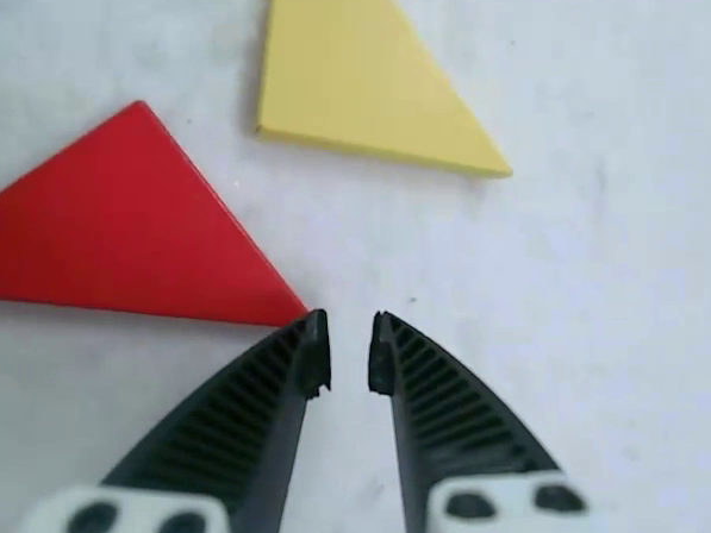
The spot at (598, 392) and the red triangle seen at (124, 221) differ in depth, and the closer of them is the red triangle seen at (124, 221).
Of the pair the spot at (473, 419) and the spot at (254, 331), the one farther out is the spot at (254, 331).
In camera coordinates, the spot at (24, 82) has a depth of 12.9 cm.
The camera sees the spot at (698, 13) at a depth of 17.5 cm.
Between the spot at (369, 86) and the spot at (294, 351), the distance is 7.0 cm.
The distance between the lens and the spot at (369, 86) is 13.8 cm.
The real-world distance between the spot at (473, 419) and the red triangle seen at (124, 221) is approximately 8.8 cm.
